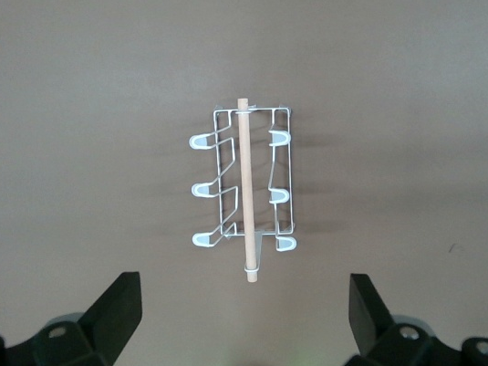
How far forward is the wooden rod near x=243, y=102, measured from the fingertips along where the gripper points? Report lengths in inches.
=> ~11.7 inches
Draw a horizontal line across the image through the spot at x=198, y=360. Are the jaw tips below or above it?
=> above
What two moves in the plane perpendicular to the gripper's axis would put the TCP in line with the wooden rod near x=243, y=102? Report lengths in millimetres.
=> 21 millimetres to the left / 111 millimetres up
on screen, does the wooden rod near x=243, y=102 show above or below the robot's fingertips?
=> above
